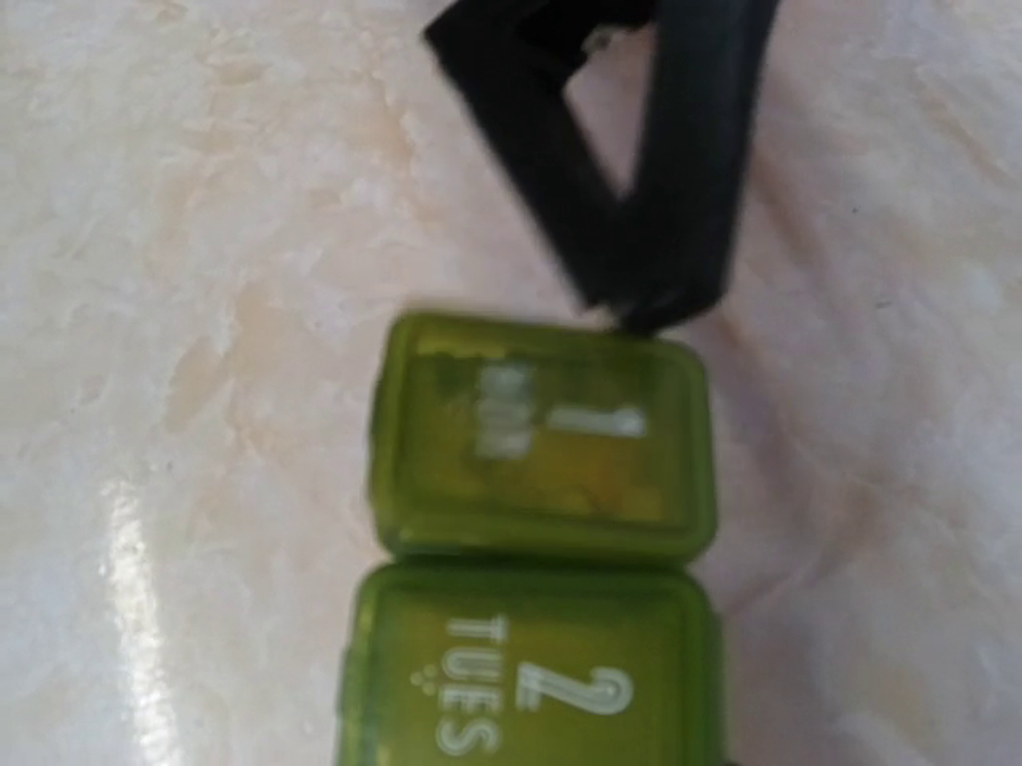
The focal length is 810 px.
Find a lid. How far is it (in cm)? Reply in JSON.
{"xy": [495, 666], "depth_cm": 8.3}
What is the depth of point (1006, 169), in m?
0.252
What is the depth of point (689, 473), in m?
0.092
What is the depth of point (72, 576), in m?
0.181
